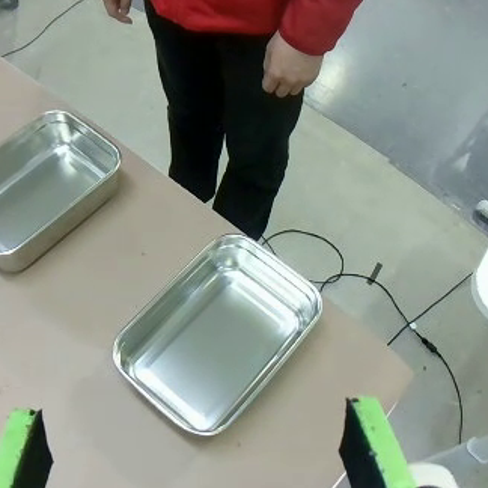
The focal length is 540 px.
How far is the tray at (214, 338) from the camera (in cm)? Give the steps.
Actual span ≈ 13.0 cm
Edges: (171, 283), (268, 380)
Span in the image = √((268 − 171)² + (380 − 283)²) = 137 px
Depth = focal length × actual span ÷ span in the image = 540 × 13.0 ÷ 137 = 51.2 cm
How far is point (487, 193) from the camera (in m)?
1.77
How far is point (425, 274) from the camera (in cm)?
160.1
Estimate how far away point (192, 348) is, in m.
0.54
